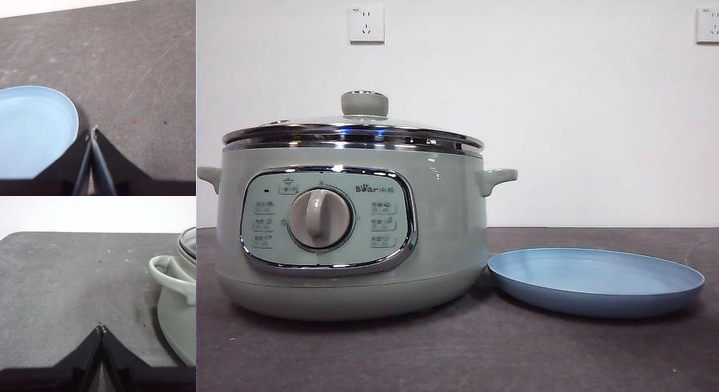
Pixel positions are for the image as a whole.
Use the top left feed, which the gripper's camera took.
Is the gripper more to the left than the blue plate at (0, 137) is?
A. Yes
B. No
B.

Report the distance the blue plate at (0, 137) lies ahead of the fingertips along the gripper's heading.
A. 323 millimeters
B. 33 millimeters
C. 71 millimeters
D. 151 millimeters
D.

